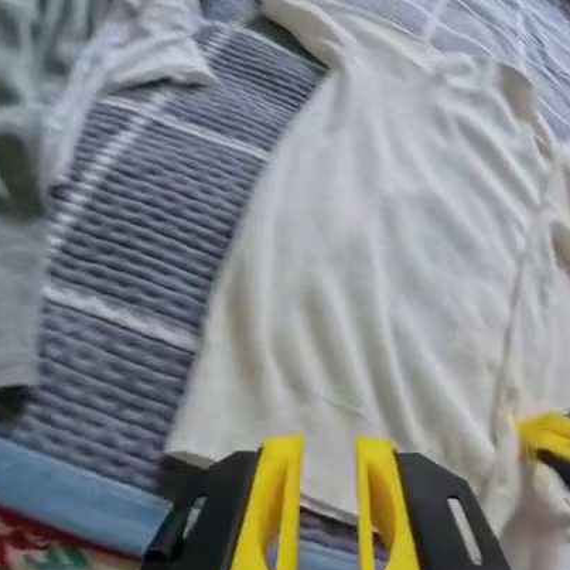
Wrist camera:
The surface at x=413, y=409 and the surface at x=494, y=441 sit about 6.9 centimetres from each other.
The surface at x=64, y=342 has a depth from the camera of 19.7 centimetres.
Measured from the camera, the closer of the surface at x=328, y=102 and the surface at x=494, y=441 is the surface at x=494, y=441.
